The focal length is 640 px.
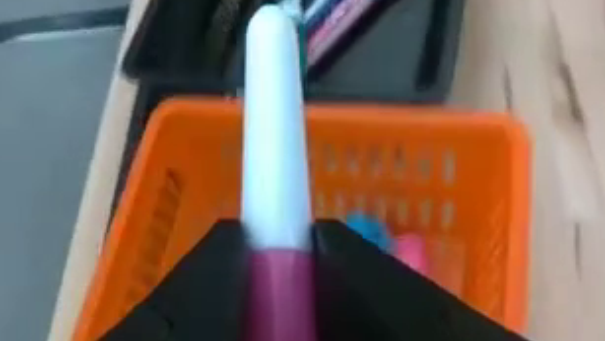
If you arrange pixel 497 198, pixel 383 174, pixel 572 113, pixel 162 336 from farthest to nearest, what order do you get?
pixel 572 113 > pixel 383 174 > pixel 497 198 > pixel 162 336

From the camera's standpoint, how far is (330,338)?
0.311 feet

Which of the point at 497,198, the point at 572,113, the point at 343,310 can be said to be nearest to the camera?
the point at 343,310

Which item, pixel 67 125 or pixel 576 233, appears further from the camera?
pixel 67 125

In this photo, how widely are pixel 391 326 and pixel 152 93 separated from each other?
6.52 inches

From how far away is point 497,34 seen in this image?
0.861 feet

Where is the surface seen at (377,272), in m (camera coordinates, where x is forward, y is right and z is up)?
(0.086, 0.009, -0.013)

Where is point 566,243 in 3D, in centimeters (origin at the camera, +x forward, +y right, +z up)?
(21.7, 8.4, -2.3)

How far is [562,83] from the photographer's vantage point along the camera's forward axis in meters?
0.246

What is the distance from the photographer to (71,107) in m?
1.424

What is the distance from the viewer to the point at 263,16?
12.9 centimetres

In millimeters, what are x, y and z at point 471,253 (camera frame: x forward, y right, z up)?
(209, 52, -26)

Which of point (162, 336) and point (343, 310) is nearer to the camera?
point (162, 336)

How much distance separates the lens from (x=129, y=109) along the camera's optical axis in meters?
0.267

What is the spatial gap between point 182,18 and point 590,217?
16.2 centimetres

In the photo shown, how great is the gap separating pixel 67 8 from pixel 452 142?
161.9 cm

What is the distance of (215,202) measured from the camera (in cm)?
22.8

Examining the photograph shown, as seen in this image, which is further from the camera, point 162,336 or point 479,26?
point 479,26

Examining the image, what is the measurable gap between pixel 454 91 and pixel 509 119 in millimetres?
78

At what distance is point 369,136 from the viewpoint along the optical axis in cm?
19.1

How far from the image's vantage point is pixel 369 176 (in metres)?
0.207

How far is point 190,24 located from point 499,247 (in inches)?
5.81

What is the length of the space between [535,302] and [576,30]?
0.110 metres
